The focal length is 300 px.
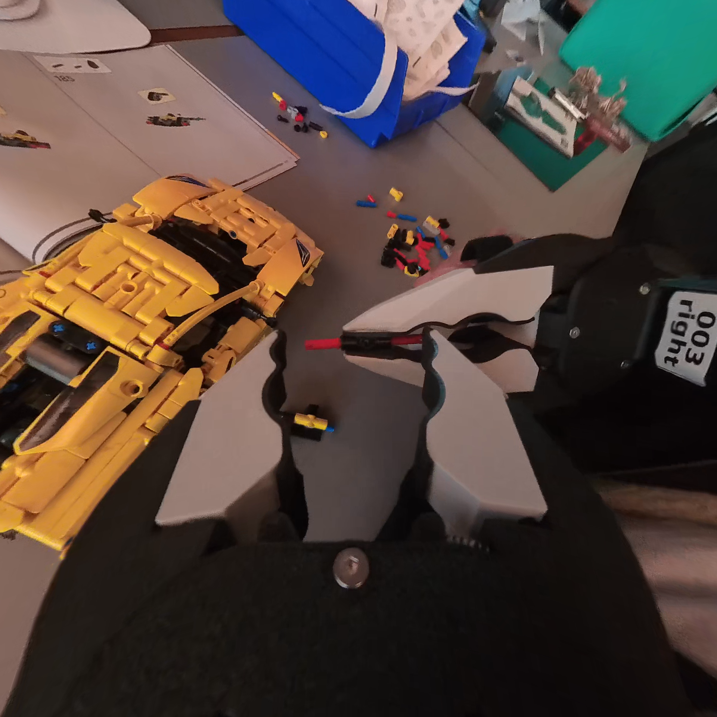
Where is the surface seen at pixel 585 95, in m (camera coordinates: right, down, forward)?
(0.598, -0.693, 0.793)

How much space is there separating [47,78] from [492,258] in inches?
15.37

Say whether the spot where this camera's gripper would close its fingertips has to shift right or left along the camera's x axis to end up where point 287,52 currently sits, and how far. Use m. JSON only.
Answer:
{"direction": "left", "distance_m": 0.088}

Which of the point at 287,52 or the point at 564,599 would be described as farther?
the point at 287,52

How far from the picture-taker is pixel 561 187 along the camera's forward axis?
554mm

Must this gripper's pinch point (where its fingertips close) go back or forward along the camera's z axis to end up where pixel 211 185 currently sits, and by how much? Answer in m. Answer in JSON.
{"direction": "forward", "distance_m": 0.087}

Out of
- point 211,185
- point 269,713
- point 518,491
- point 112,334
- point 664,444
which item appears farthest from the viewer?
point 211,185

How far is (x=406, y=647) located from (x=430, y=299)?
0.118 meters

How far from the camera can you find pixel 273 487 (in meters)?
0.068

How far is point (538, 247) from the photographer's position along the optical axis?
0.450 feet

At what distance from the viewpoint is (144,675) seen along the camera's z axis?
0.128 feet

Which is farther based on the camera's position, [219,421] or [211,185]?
[211,185]

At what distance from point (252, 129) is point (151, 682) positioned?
42.0cm

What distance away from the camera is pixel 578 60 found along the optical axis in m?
0.879

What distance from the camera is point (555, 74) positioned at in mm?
823

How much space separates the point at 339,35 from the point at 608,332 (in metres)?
0.401

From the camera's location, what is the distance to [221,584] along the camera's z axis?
0.047 meters

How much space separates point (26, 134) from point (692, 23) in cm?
133.2

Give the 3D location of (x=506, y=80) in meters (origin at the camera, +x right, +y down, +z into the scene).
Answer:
(0.326, -0.615, 0.664)

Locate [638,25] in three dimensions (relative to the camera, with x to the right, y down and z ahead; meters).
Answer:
(0.721, -0.859, 0.775)

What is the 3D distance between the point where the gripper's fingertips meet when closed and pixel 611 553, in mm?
119

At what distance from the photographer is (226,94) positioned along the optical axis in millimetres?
335

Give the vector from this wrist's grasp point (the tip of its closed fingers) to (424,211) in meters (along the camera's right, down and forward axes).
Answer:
(0.083, -0.171, 0.227)

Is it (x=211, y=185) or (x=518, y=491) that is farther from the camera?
(x=211, y=185)

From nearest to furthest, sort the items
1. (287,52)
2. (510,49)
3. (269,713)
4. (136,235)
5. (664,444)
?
1. (269,713)
2. (136,235)
3. (664,444)
4. (287,52)
5. (510,49)

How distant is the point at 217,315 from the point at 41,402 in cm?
9.6

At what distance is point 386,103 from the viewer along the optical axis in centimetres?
33.7
